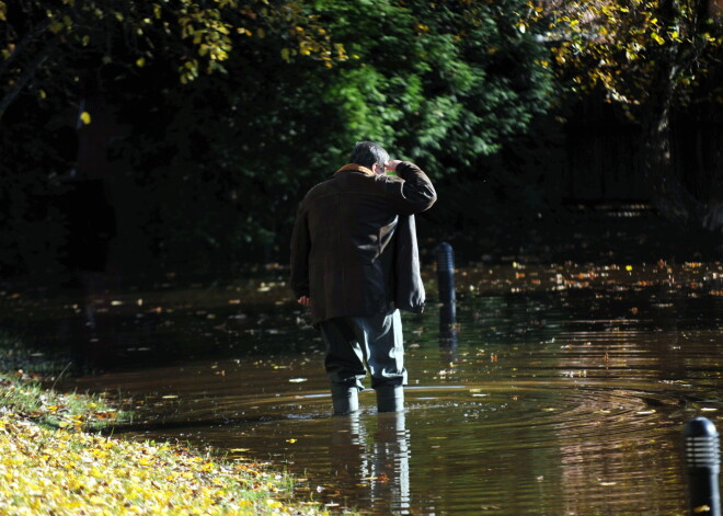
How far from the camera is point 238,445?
17326 millimetres

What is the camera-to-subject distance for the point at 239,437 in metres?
17.9

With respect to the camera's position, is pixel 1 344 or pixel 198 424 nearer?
pixel 198 424

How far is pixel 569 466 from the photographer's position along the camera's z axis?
14.9 metres

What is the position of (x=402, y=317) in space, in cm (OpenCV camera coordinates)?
(49, 70, 3278)

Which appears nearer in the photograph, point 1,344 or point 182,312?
point 1,344

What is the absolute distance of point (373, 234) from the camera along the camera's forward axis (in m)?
18.3

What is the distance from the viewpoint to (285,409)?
1995cm

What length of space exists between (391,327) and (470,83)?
1149 inches

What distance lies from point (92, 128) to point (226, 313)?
1917 centimetres

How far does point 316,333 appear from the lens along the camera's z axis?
2948 centimetres

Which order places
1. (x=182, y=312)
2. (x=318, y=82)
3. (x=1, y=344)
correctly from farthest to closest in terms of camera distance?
1. (x=318, y=82)
2. (x=182, y=312)
3. (x=1, y=344)

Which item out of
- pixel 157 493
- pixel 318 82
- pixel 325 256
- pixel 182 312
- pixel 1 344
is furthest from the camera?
pixel 318 82

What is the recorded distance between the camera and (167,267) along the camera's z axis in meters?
53.0

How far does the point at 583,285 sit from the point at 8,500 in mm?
25846

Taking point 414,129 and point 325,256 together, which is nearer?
point 325,256

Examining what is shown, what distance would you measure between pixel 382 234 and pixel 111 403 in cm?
395

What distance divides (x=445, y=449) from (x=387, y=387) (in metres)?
2.41

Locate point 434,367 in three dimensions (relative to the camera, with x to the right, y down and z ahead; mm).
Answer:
(613, 922, 23258)

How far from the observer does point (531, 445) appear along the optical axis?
16169 millimetres

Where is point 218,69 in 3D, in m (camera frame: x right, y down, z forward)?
(-2.23, -2.94, 43.15)

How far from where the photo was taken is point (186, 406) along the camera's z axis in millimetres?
20739

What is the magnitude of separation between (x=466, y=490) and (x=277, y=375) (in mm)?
9501
